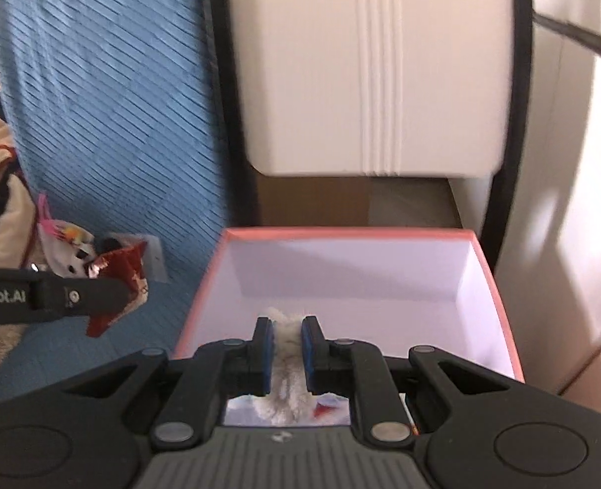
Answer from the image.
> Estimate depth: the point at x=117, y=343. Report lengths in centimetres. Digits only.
46.2
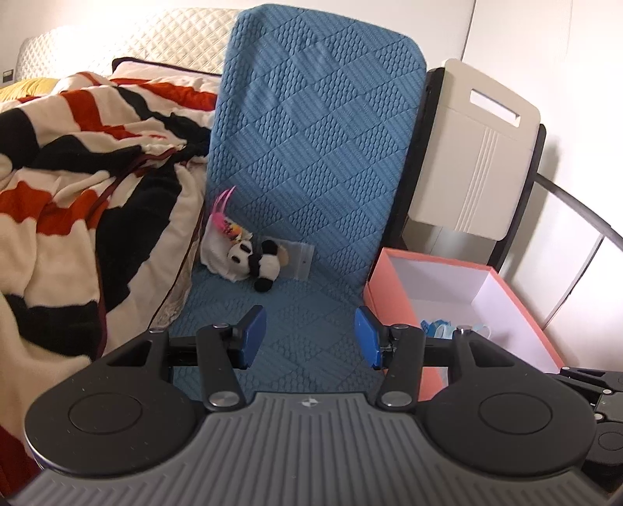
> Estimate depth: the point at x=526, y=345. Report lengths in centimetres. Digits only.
45.5
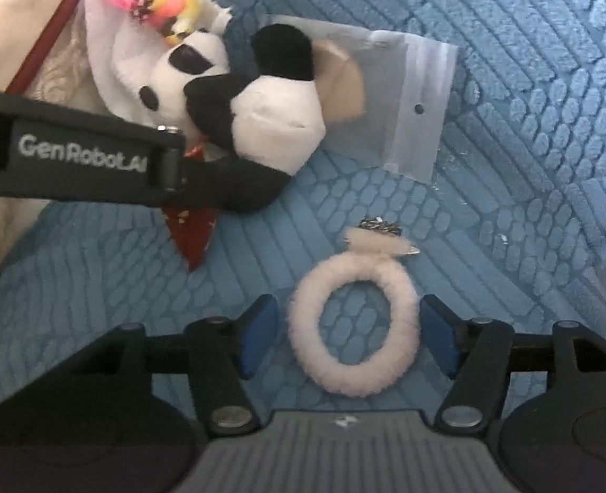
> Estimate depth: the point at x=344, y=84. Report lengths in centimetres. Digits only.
20.0
